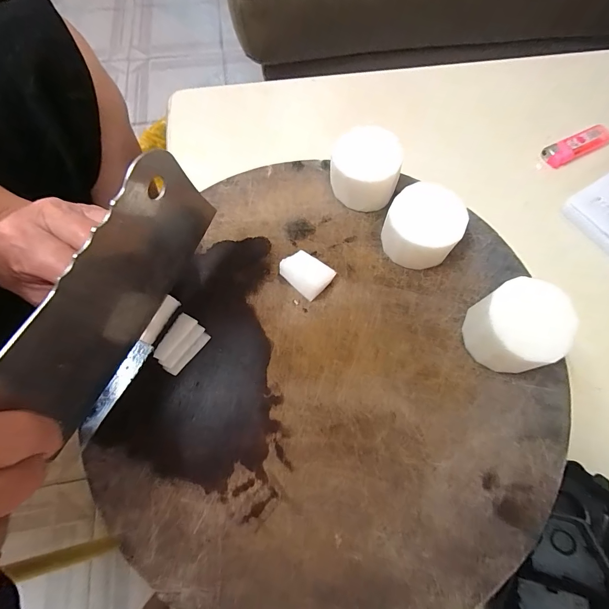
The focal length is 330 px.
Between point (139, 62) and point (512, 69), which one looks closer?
point (512, 69)

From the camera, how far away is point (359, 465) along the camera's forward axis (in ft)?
0.643

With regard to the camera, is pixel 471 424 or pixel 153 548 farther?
pixel 471 424

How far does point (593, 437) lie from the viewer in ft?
0.752

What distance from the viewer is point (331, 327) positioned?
0.742ft

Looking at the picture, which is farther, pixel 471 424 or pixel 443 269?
pixel 443 269

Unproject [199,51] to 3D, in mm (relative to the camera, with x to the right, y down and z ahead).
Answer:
(-352, -856, 1113)

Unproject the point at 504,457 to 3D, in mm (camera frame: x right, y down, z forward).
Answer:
(117, 89, 194)

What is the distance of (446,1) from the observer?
628 mm

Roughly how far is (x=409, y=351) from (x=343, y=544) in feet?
0.379

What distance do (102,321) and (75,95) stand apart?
240mm

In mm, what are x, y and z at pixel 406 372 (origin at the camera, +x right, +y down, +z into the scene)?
(66, 43, 216)

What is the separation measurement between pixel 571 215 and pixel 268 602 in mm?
375

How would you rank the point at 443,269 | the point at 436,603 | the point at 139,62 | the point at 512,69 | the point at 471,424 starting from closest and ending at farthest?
the point at 436,603, the point at 471,424, the point at 443,269, the point at 512,69, the point at 139,62

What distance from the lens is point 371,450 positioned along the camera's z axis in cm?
19.8

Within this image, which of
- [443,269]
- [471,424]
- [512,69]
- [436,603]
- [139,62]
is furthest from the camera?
[139,62]

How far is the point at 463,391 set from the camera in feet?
0.686

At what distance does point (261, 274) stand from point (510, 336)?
16.3 cm

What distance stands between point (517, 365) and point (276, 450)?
0.152 meters

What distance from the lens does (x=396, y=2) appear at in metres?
0.640

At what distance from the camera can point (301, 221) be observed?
257 millimetres

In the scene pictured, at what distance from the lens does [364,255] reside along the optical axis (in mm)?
245

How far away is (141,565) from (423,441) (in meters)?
0.164
